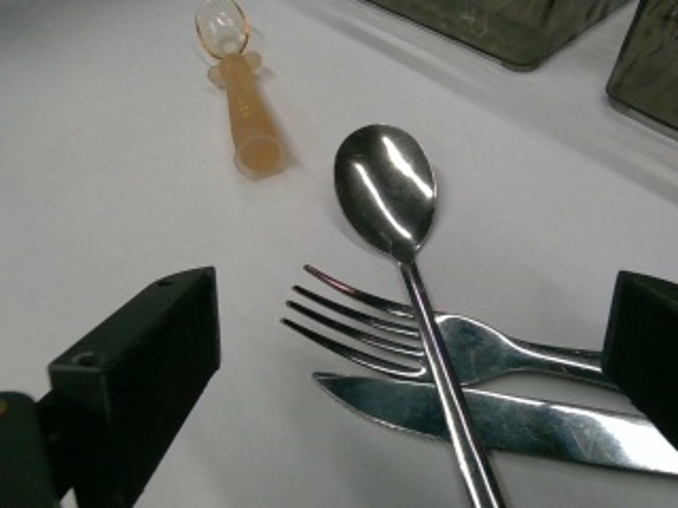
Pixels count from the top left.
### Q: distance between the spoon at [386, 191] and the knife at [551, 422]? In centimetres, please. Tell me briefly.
The estimated distance from the knife at [551, 422] to the spoon at [386, 191] is 8.8 cm.

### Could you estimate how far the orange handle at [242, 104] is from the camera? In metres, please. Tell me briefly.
Seen from the camera, the orange handle at [242, 104] lies at a depth of 0.196 m.

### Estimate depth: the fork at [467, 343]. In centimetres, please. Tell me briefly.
From the lens, the fork at [467, 343] is about 13.4 cm away.

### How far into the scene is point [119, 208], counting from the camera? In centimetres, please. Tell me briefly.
The estimated depth of point [119, 208] from the camera is 19.1 cm.

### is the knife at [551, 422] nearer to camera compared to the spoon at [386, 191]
yep

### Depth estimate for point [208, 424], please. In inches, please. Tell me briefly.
Along the camera's viewing axis, point [208, 424] is 5.2 in out.

